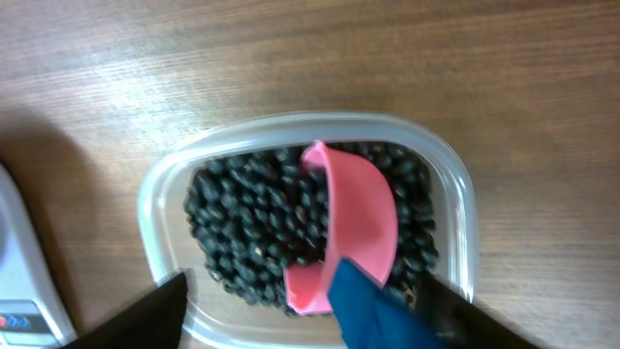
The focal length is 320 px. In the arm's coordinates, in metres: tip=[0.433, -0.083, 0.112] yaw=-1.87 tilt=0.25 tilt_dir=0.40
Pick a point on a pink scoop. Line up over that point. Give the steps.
Pink scoop: pixel (362, 234)
Going straight down, the gripper lands at: (327, 216)
Gap right in the image ≈ 0.017 m
Gap up in the image ≈ -0.001 m
Image right, in the arm's axes = (cos(yaw), sin(yaw)) = (cos(-1.87), sin(-1.87)) = (-0.295, -0.956)
Image up, in the arm's axes = (-sin(yaw), cos(yaw)) = (0.956, -0.295)
Move = gap right × image right + gap up × image up = 0.017 × (-0.295, -0.956) + (-0.001) × (0.956, -0.295) = (-0.006, -0.016) m
Goal = tip + move = (0.433, -0.083) + (-0.006, -0.016) = (0.427, -0.099) m
Length of the move = √((-0.006)² + (-0.016)²) = 0.017 m
Lined up to begin with (within 0.02 m)? 0.017 < 0.02, so yes
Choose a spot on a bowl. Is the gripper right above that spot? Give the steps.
Bowl: pixel (231, 325)
Going straight down, the gripper lands at: (327, 216)
Gap right in the image ≈ -0.052 m
Gap up in the image ≈ -0.067 m
Image right, in the arm's axes = (cos(yaw), sin(yaw)) = (cos(-1.87), sin(-1.87)) = (-0.295, -0.956)
Image up, in the arm's axes = (-sin(yaw), cos(yaw)) = (0.956, -0.295)
Move = gap right × image right + gap up × image up = -0.052 × (-0.295, -0.956) + (-0.067) × (0.956, -0.295) = (-0.049, 0.069) m
Goal = tip + move = (0.433, -0.083) + (-0.049, 0.069) = (0.384, -0.014) m
Length of the move = √((-0.049)² + 0.069²) = 0.085 m
Lined up (within 0.02 m)? 0.085 ≥ 0.02, so no
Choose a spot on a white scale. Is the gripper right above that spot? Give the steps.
White scale: pixel (35, 323)
Going straight down, the gripper lands at: (327, 216)
Gap right in the image ≈ -0.266 m
Gap up in the image ≈ -0.142 m
Image right, in the arm's axes = (cos(yaw), sin(yaw)) = (cos(-1.87), sin(-1.87)) = (-0.295, -0.956)
Image up, in the arm's axes = (-sin(yaw), cos(yaw)) = (0.956, -0.295)
Move = gap right × image right + gap up × image up = -0.266 × (-0.295, -0.956) + (-0.142) × (0.956, -0.295) = (-0.057, 0.296) m
Goal = tip + move = (0.433, -0.083) + (-0.057, 0.296) = (0.376, 0.213) m
Length of the move = √((-0.057)² + 0.296²) = 0.301 m
Lined up (within 0.02 m)? 0.301 ≥ 0.02, so no
